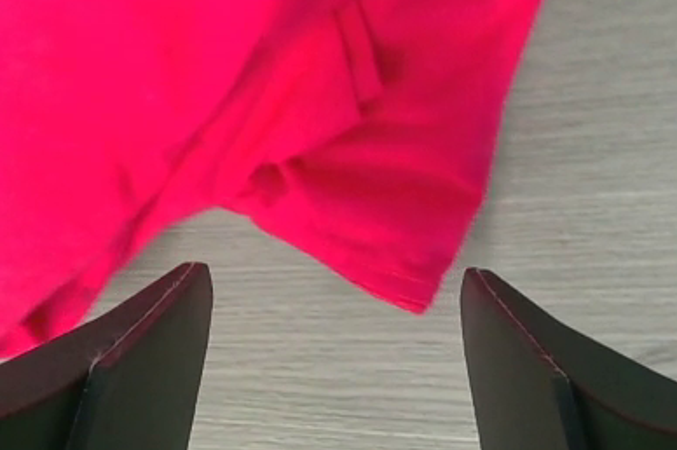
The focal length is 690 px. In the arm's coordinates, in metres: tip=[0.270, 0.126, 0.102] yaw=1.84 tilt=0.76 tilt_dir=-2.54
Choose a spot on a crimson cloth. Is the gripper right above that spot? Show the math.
Crimson cloth: at (119, 6)
Spot straight below the gripper: (398, 220)
Gap right in the picture ≈ -0.072 m
Gap up in the picture ≈ 0.062 m
Picture right, in the arm's axes = (cos(yaw), sin(yaw)) = (cos(1.84), sin(1.84)) = (-0.266, 0.964)
Picture up, in the arm's axes = (-sin(yaw), cos(yaw)) = (-0.964, -0.266)
Move = gap right · picture right + gap up · picture up = -0.072 · (-0.266, 0.964) + 0.062 · (-0.964, -0.266) = (-0.041, -0.086) m
Goal = tip + move = (0.270, 0.126) + (-0.041, -0.086) = (0.229, 0.040) m
Length of the move = √((-0.041)² + (-0.086)²) = 0.095 m
Lined up (within 0.02 m)? 0.095 ≥ 0.02, so no
